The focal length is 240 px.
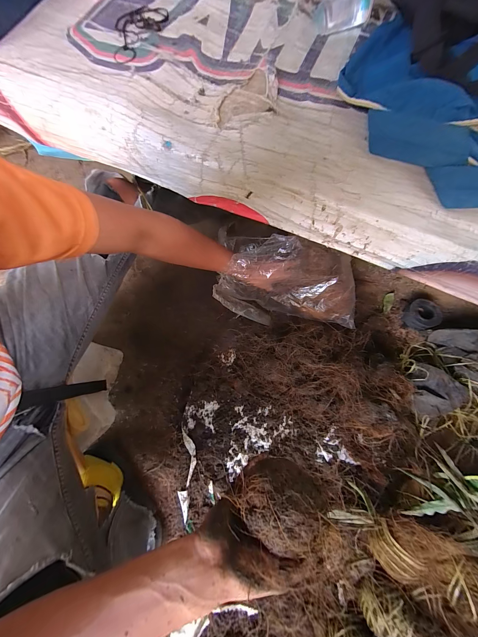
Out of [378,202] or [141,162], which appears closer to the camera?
[378,202]

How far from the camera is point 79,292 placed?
45.9 centimetres

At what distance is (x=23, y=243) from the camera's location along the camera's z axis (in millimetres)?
213

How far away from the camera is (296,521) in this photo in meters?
0.23

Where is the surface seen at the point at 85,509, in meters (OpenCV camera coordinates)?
(-0.231, 0.288, 0.363)

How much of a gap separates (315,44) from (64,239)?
0.60 metres

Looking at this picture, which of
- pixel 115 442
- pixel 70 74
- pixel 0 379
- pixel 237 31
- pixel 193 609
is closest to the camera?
pixel 193 609

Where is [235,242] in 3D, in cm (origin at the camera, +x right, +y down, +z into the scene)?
(-0.9, -20.7, 65.7)

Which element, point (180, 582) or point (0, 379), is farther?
point (0, 379)

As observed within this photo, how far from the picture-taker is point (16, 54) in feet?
1.44

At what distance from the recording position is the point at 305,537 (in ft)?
0.77

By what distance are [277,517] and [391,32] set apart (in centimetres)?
76.4

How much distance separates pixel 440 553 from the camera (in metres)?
0.42

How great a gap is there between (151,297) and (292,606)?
0.79m

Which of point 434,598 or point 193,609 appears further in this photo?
point 434,598

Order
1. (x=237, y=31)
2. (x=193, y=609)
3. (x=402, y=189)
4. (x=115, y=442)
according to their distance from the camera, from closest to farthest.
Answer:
(x=193, y=609) → (x=402, y=189) → (x=237, y=31) → (x=115, y=442)

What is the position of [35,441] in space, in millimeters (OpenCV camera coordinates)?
(-317, 191, 373)

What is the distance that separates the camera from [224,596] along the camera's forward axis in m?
0.22

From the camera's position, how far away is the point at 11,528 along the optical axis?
296 mm

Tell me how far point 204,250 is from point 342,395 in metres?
0.46

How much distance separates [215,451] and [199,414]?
3.82 inches

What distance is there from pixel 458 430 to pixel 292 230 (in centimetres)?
61.4

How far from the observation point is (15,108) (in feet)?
1.52
